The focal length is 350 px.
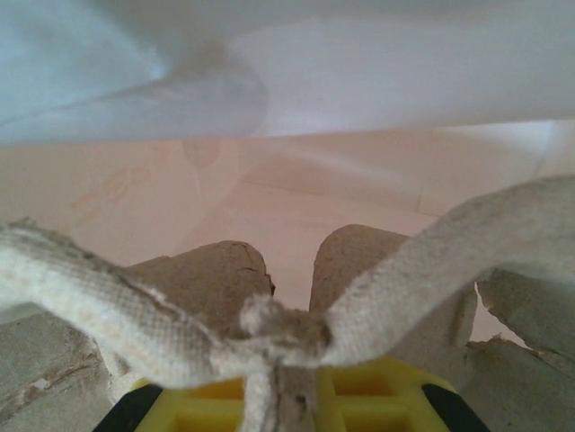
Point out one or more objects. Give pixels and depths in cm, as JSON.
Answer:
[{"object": "grey pulp cup carrier", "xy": [207, 271], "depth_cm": 8.0}]

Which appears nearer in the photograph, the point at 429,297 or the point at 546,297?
the point at 429,297

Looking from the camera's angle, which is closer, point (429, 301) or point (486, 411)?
point (429, 301)

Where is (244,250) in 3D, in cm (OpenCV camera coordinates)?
(-1.2, 1.0, 9.2)

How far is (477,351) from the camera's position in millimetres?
100

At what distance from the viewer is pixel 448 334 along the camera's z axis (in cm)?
8.9

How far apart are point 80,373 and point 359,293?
8.6 cm

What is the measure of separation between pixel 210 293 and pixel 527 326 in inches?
3.36

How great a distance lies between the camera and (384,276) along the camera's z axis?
0.056 metres

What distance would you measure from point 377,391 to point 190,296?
0.134 feet

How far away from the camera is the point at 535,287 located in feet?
0.287

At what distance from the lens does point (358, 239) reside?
0.278ft

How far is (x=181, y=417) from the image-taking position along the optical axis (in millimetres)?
55

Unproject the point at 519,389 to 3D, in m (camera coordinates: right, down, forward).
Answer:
(0.061, 0.047, 0.094)

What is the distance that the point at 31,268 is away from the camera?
0.189ft

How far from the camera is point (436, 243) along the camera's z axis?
0.057 metres

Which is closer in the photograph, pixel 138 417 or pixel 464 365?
pixel 138 417

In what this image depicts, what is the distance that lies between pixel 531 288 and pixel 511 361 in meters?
0.024
